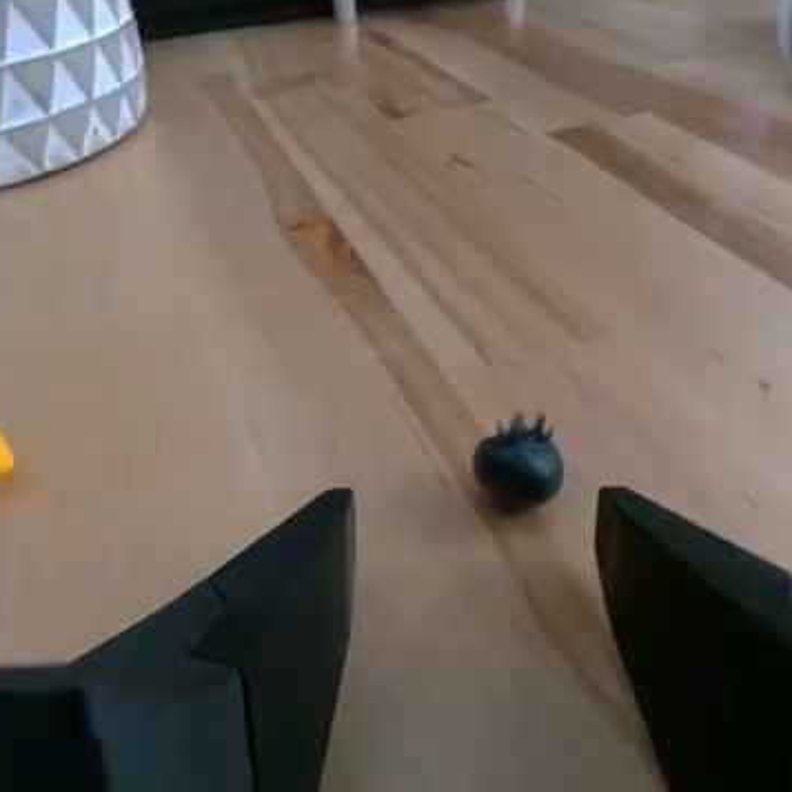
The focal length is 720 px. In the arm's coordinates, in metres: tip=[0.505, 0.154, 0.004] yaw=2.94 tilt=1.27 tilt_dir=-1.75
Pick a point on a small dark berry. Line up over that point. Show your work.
Small dark berry: at (515, 469)
Spot straight below the gripper: (487, 548)
Offset right in the picture ≈ 0.005 m
Offset up in the picture ≈ 0.008 m
Picture right, in the arm's axes = (cos(yaw), sin(yaw)) = (cos(2.94), sin(2.94)) = (-0.980, 0.200)
Picture up, in the arm's axes = (-sin(yaw), cos(yaw)) = (-0.200, -0.980)
Move = offset right × picture right + offset up × picture up = 0.005 × (-0.980, 0.200) + 0.008 × (-0.200, -0.980) = (-0.006, -0.007) m
Goal = tip + move = (0.505, 0.154) + (-0.006, -0.007) = (0.499, 0.147) m
Length of the move = √((-0.006)² + (-0.007)²) = 0.009 m
Lined up before the move (within 0.02 m)? 0.009 < 0.02, so yes
